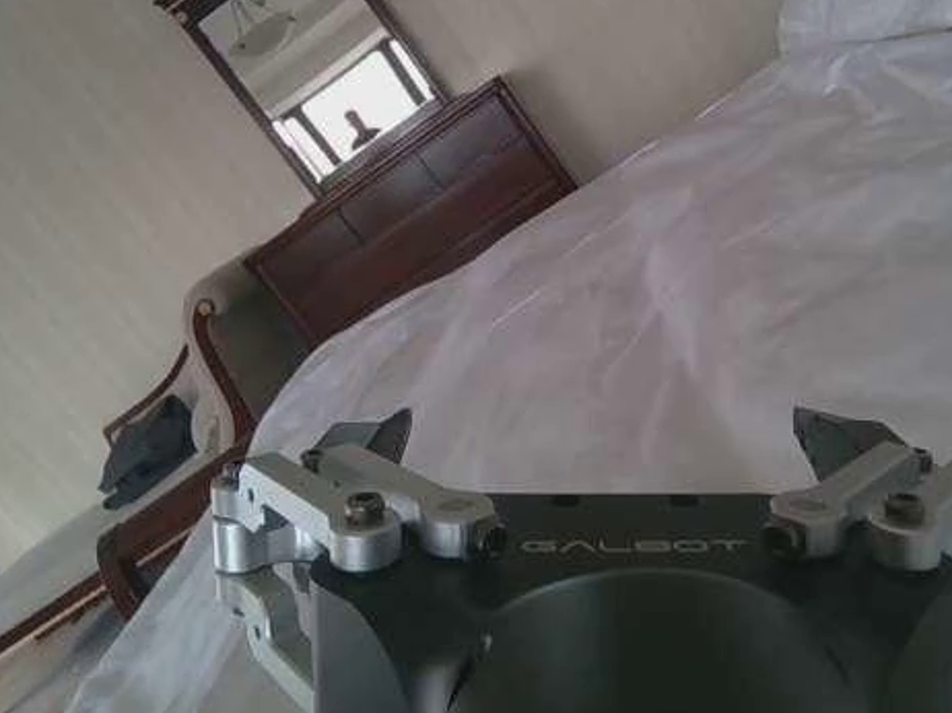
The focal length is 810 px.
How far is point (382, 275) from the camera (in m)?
2.964
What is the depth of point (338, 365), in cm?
127.3
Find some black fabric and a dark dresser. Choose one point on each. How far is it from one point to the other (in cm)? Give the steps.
Black fabric: pixel (151, 448), depth ≈ 297.2 cm
Dark dresser: pixel (472, 172), depth ≈ 290.1 cm
Offset in the image plane ≈ 157.4 cm
Depth offset = 297.2 − 290.1 = 7.1 cm
Straight-line distance = √(offset in the image plane² + depth offset²) = √(157.4² + 7.1²) = 157.6 cm
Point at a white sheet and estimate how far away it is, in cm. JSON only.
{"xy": [948, 233], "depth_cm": 47.7}
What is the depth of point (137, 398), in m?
3.526
